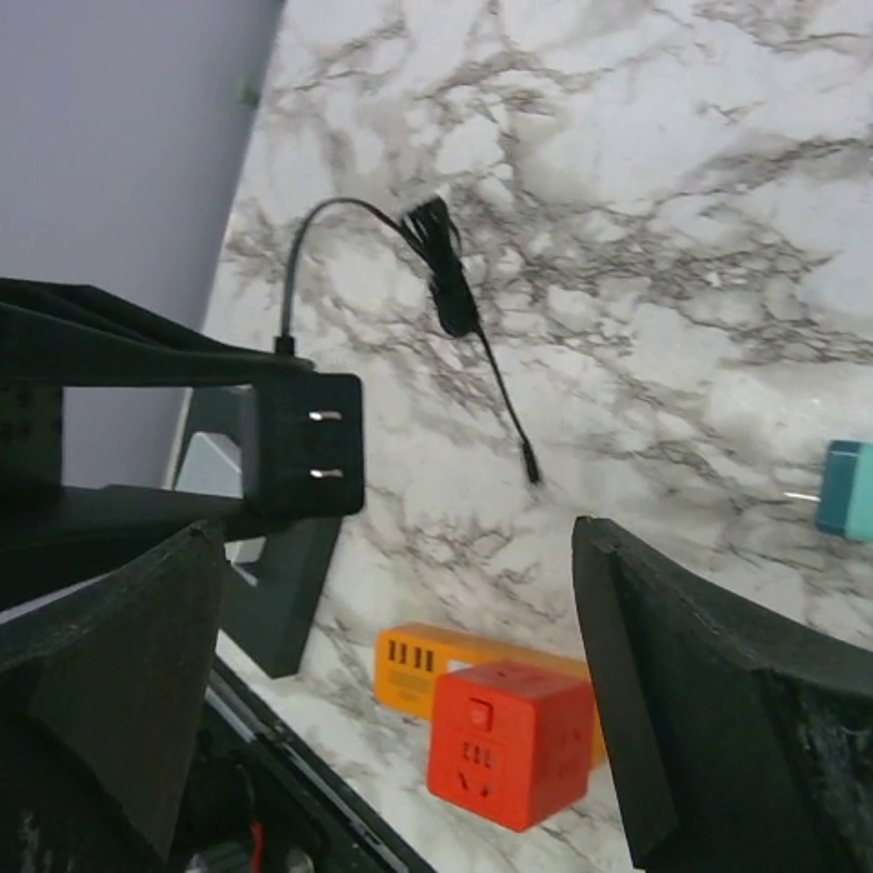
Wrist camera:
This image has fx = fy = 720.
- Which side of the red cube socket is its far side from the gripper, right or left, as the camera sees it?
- right
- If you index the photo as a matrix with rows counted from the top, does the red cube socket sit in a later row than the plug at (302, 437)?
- yes
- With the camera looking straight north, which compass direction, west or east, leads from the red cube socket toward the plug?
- west
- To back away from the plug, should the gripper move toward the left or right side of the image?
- right
